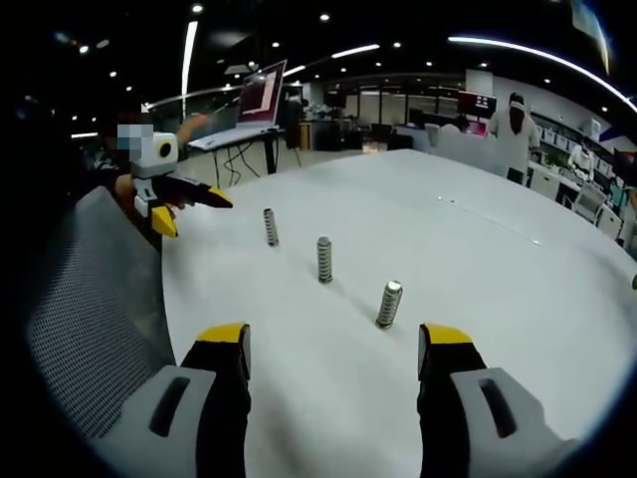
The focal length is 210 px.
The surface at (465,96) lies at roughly 2.615 meters from the camera.
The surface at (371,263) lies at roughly 0.275 meters from the camera.
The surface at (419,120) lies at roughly 3.709 meters from the camera.
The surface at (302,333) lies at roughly 0.188 meters from the camera.
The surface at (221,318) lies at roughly 0.200 meters from the camera.
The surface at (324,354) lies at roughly 0.168 meters from the camera.
